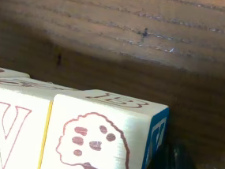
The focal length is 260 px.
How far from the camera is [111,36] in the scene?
0.10 m

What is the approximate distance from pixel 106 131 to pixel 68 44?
51 mm

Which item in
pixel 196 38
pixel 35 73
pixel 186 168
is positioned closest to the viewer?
pixel 186 168

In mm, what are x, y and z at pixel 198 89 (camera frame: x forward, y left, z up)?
(92, -32, -2)

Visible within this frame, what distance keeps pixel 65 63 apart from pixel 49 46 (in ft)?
0.03

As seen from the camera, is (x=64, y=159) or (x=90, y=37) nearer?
(x=64, y=159)

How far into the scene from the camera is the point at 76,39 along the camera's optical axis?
0.11m

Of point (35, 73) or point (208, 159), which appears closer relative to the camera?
point (208, 159)

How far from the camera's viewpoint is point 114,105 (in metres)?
0.08

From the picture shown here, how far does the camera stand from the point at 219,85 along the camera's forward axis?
8.9 centimetres

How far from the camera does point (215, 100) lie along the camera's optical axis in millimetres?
90

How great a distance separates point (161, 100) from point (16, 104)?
0.05 m

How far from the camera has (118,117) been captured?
0.07 meters

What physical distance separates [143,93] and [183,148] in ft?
0.09

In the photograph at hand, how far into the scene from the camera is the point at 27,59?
120 mm

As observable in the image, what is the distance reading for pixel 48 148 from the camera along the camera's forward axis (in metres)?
0.08

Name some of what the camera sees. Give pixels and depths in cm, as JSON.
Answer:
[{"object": "tree", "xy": [92, 155], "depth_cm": 7.6}]

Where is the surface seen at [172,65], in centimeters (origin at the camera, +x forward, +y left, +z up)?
(9.6, -2.3, 0.7)
